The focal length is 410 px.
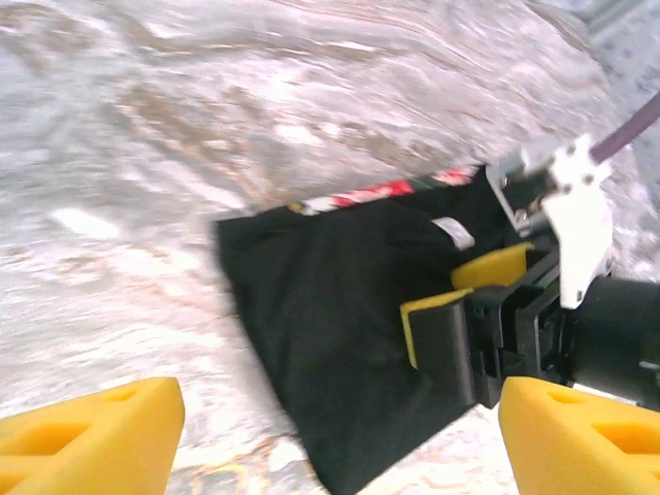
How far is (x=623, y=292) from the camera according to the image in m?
0.184

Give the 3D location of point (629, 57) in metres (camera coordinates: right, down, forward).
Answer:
(0.453, -0.294, 0.616)

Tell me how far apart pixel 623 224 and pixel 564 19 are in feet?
1.005

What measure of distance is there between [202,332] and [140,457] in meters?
0.169

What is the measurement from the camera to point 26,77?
229 millimetres

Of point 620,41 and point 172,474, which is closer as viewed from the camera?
point 172,474

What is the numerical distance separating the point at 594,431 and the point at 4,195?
26.7cm

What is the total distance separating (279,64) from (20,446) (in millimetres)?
306

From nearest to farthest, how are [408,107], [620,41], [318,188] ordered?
[318,188] → [408,107] → [620,41]

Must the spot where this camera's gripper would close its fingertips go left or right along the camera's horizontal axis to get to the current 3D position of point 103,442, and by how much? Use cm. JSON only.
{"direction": "left", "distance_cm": 3.9}

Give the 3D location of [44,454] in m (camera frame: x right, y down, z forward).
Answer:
(-0.050, 0.035, 0.069)

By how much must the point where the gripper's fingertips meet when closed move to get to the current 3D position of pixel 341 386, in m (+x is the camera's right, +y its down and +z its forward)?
(0.003, 0.053, 0.164)

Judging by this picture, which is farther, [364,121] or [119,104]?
[364,121]

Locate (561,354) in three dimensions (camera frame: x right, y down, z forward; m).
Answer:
(0.110, 0.051, 0.194)

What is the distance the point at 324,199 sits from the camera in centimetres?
29.6

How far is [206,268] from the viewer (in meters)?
0.250

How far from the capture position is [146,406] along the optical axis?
79mm

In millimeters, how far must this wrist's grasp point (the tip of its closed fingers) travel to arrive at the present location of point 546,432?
42

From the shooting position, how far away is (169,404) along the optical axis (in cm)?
8.8

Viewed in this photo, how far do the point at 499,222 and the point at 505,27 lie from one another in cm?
29.0

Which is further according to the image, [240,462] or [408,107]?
[408,107]

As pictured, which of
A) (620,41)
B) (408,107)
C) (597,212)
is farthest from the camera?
(620,41)

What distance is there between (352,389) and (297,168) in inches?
6.27

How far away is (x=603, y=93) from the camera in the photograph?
0.567 m

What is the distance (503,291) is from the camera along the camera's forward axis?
198 millimetres

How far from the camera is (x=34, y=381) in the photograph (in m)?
0.197

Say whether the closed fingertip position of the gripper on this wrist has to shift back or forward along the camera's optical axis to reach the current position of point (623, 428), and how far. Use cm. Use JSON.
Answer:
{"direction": "back", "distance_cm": 2.3}
